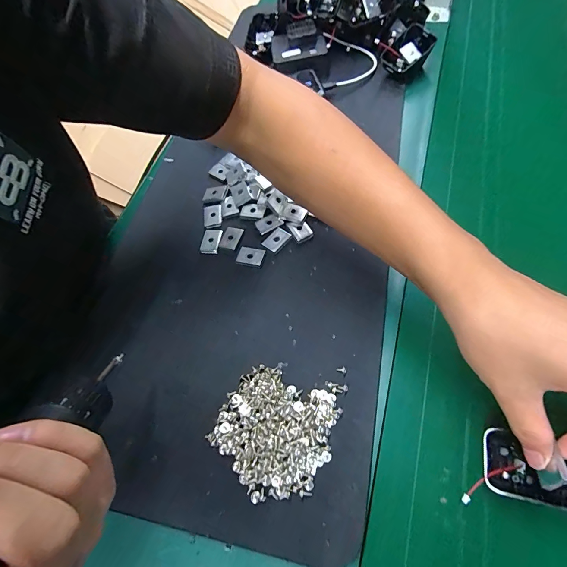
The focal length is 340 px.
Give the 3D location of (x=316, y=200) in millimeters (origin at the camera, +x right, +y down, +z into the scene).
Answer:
(26, -62, 259)

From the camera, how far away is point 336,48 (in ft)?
1.723

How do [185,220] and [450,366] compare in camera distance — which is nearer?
[450,366]

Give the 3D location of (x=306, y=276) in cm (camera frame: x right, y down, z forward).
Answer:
(2.4, -0.6, 34.1)

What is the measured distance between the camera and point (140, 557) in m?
0.244

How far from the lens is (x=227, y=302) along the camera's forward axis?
13.31 inches

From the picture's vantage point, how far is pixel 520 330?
17.9 cm

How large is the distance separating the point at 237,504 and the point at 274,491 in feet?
0.097

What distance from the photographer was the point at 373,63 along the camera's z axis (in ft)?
1.649

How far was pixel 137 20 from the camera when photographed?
0.669 feet

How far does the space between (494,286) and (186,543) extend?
0.905ft

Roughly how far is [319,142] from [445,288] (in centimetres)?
13.2

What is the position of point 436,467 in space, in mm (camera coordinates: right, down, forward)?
(117, 141, 248)

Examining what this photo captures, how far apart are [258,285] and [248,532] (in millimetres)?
206

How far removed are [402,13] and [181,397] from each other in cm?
57.4

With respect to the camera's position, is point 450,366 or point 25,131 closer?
point 25,131

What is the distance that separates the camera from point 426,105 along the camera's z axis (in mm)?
463

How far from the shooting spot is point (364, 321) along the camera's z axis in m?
0.301

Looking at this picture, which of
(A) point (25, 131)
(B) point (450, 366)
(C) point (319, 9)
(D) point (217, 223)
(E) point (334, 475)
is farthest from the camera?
(C) point (319, 9)

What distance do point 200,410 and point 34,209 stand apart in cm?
18.9

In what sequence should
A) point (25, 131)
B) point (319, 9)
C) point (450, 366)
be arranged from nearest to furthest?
point (25, 131), point (450, 366), point (319, 9)

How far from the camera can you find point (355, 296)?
316 millimetres

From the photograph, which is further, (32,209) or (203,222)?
(203,222)
